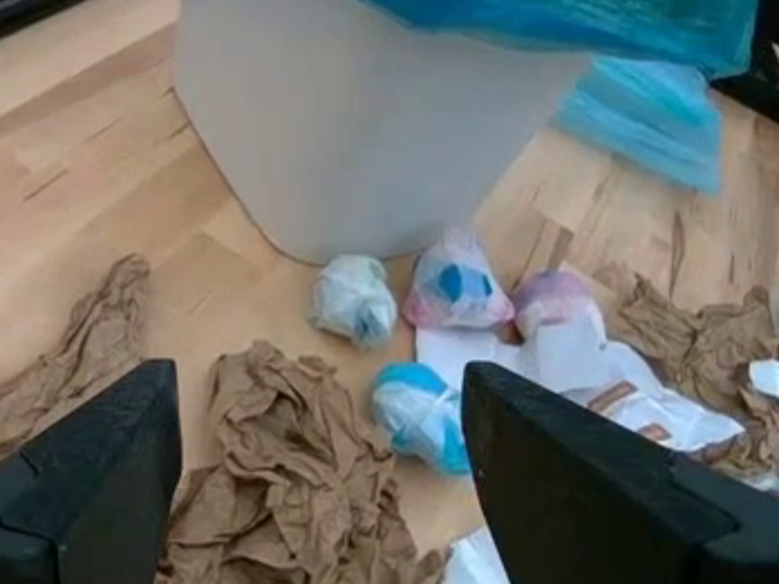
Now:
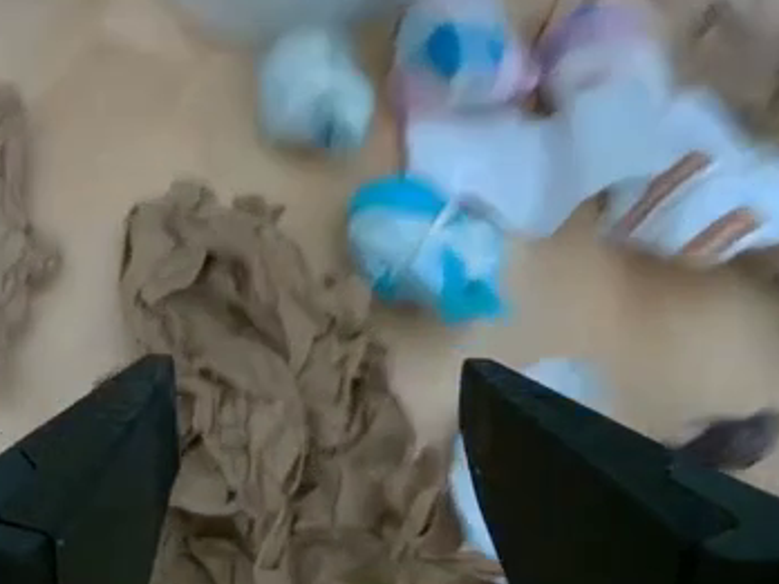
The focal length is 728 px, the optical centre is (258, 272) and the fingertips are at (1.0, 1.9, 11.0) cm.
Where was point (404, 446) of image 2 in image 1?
[411, 554]
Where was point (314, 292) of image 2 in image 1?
[357, 425]
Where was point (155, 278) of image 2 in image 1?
[239, 404]
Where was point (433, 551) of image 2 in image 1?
out of view
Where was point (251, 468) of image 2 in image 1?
[310, 537]
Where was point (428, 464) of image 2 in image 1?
[431, 561]
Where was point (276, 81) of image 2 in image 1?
[331, 284]
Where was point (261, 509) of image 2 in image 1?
[317, 564]
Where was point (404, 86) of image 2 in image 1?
[418, 305]
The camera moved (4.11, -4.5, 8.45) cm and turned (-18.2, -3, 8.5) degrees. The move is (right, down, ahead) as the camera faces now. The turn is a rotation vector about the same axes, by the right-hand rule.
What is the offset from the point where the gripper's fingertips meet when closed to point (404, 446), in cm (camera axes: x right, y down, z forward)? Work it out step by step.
In image 1: (411, 554)
Lens distortion: small
Corrected for the turn = (411, 554) rotated by (18.2, 3, -8.5) degrees = (462, 286)
Disparity in y = 286 - 446 = -160 px
Pixels from centre = 286 - 272 = 14 px
Depth = (focal length * move down - pixels from centre * move ahead) / disparity = (728 * (-4.5) - 14 * 8.45) / (-160) = (-3276 - 118.3) / (-160) = -3394.3 / (-160) = 21.2 cm
Right of the camera = (x - centre x) * depth / focal length = (404 - 258) * 21.2 / 728 = 4.3 cm
Down from the camera = (y - centre y) * depth / focal length = (446 - 272) * 21.2 / 728 = 5.1 cm
Offset = (right, down, depth) - fingertips = (4.3, 5.1, 21.2) - (1.0, 1.9, 11.0) = (3.3, 3.2, 10.2) cm
Between the fingers? no
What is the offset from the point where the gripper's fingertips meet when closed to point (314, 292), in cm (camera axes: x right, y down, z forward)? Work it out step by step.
In image 1: (357, 425)
Lens distortion: small
Corrected for the turn = (357, 425) rotated by (18.2, 3, -8.5) degrees = (399, 173)
Disparity in y = 173 - 292 = -119 px
Pixels from centre = 173 - 272 = -99 px
Depth = (focal length * move down - pixels from centre * move ahead) / disparity = (728 * (-4.5) - (-99) * 8.45) / (-119) = (-3276 - (-836.55)) / (-119) = -2439.45 / (-119) = 20.5 cm
Right of the camera = (x - centre x) * depth / focal length = (314 - 258) * 20.5 / 728 = 1.6 cm
Down from the camera = (y - centre y) * depth / focal length = (292 - 272) * 20.5 / 728 = 0.6 cm
Offset = (right, down, depth) - fingertips = (1.6, 0.6, 20.5) - (1.0, 1.9, 11.0) = (0.6, -1.3, 9.5) cm
Between the fingers? no
